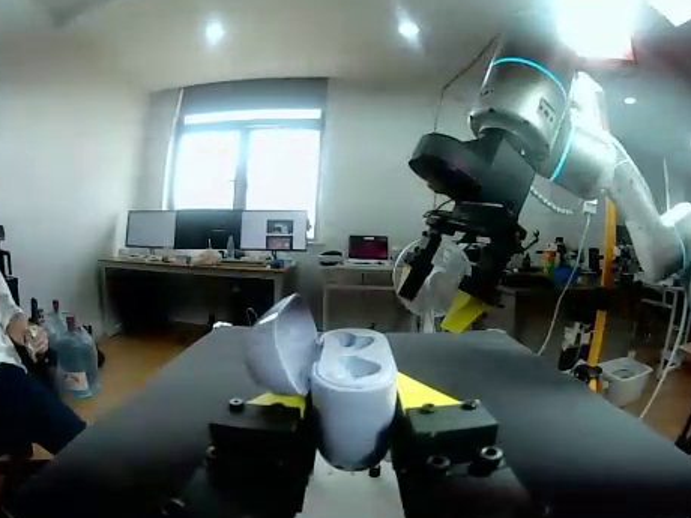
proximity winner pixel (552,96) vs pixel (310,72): Pixel (552,96).
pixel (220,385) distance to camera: 0.40 metres.
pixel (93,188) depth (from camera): 2.03 metres.
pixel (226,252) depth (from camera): 2.38 metres.
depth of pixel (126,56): 1.89 metres.
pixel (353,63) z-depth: 2.50 metres.
